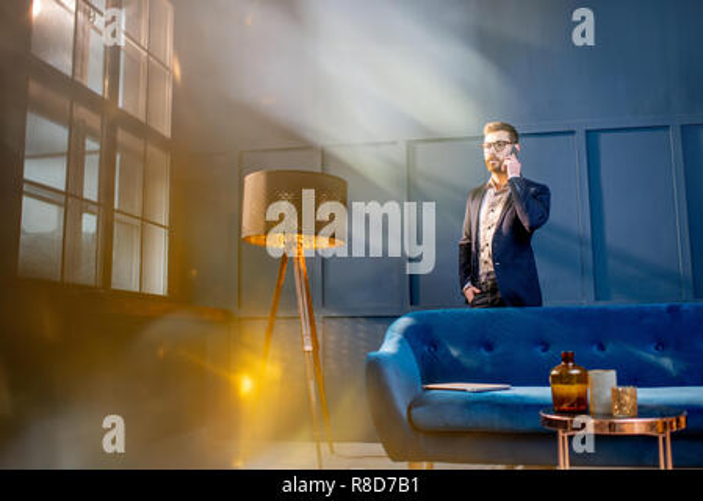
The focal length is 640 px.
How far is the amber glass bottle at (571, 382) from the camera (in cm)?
195.4
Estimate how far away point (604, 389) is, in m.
1.97
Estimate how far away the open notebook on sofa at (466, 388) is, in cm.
252.0
